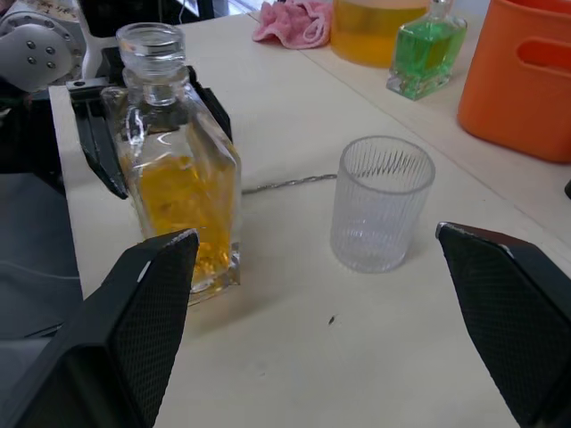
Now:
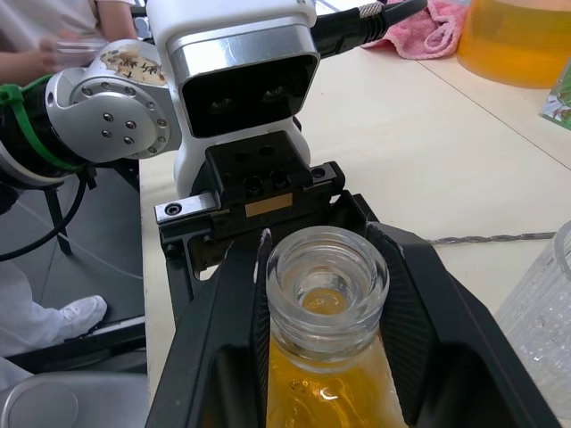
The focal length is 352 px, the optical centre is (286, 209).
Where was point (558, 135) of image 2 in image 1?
[397, 101]
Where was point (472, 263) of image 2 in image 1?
[326, 192]
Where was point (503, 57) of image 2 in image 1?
[360, 44]
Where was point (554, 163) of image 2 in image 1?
[392, 121]
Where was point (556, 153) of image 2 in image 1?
[394, 114]
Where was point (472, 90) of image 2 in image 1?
[339, 71]
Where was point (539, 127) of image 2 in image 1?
[385, 96]
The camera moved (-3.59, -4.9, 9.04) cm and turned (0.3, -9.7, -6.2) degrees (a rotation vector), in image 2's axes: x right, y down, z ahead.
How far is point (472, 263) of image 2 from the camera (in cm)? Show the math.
Match in image 1: (326, 192)
Lens distortion: small
Without the rotation = (326, 192) rotated by (-0.3, 9.7, 6.2) degrees = (390, 201)
Disparity in x = 390 − 472 = -82 px
Pixels from centre = 390 − 286 = 104 px
Depth = (focal length × move right − pixels from centre × move ahead) / disparity = (352 × (-3.59) − 104 × 9.04) / (-82) = (-1263.68 − 940.16) / (-82) = -2203.84 / (-82) = 26.9 cm
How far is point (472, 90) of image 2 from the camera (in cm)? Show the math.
Match in image 1: (339, 71)
Lens distortion: small
Without the rotation = (339, 71) rotated by (-0.3, 9.7, 6.2) degrees = (417, 77)
Disparity in x = 417 − 472 = -55 px
Pixels from centre = 417 − 286 = 131 px
Depth = (focal length × move right − pixels from centre × move ahead) / disparity = (352 × (-3.59) − 131 × 9.04) / (-55) = (-1263.68 − 1184.24) / (-55) = -2447.92 / (-55) = 44.5 cm
